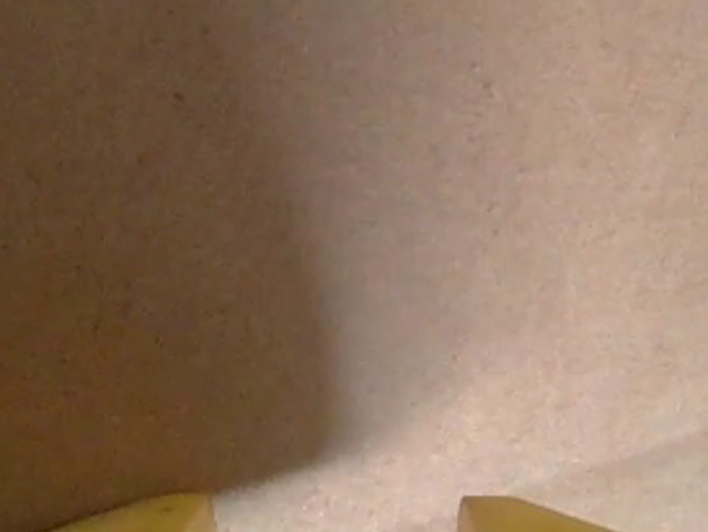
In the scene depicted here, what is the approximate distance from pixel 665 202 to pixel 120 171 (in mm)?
77

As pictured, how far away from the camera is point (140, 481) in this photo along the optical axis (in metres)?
0.091

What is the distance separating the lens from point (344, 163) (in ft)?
0.305

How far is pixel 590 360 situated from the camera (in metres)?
0.131

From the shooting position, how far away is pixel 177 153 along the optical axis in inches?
3.18

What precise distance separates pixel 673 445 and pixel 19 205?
110 millimetres

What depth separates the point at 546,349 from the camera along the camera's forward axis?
124 mm

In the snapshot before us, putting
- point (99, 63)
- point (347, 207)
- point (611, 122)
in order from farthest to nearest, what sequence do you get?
point (611, 122)
point (347, 207)
point (99, 63)

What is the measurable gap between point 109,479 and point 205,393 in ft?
0.036

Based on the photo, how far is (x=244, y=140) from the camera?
0.278ft

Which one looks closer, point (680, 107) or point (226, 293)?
point (226, 293)

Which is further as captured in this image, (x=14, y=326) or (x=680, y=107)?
(x=680, y=107)

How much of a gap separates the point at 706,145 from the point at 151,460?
3.23 inches

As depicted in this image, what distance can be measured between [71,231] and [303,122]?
22 mm

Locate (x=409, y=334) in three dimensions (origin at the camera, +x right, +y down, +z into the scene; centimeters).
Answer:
(0.6, 0.7, 10.8)

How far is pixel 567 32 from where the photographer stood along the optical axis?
10.7cm

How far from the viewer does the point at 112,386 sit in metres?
0.086

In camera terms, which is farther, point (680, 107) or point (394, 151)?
point (680, 107)

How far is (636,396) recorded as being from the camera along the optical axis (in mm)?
141

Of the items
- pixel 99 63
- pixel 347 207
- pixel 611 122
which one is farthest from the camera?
pixel 611 122

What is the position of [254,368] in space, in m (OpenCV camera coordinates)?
(-0.009, 0.009, 0.095)

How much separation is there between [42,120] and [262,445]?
4.1 centimetres

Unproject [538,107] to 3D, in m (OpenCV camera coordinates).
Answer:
(0.019, -0.017, 0.108)
